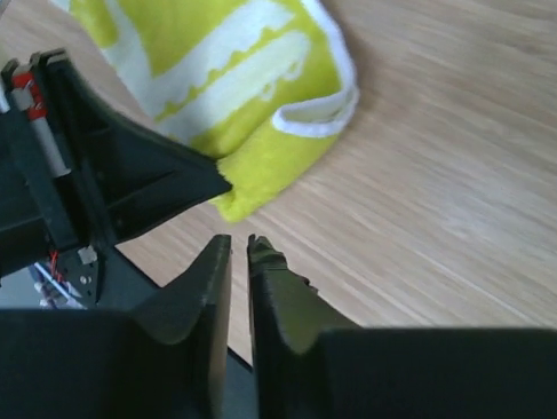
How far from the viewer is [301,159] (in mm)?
240

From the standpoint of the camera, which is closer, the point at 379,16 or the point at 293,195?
the point at 379,16

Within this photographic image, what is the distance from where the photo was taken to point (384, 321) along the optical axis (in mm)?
264

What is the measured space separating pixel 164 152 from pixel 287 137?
6.9 centimetres

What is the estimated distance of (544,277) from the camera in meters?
0.206

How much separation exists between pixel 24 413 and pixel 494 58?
0.203 metres

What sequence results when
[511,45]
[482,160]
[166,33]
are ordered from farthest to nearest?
[166,33]
[482,160]
[511,45]

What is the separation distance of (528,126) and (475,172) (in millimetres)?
29

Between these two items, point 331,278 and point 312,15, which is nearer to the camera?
point 312,15

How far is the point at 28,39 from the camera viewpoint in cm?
37.5

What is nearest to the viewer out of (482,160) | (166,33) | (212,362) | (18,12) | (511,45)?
(212,362)

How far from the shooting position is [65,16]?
13.15 inches

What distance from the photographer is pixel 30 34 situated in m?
0.370

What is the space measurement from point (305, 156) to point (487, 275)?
10.5cm

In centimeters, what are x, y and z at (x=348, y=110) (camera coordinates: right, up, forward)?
(3.4, 4.9, 22.4)

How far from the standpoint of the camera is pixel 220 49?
24.7cm

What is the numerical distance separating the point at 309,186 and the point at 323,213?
0.70 inches

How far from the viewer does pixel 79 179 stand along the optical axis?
8.35 inches

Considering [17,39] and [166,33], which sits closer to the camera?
[166,33]

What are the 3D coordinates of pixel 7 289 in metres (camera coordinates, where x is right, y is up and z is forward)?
(-0.368, -0.108, 0.585)

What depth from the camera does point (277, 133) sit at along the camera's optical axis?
235 millimetres

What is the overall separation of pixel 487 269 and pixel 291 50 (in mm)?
143

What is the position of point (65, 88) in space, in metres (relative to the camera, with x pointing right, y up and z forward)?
(-0.099, 0.056, 0.198)
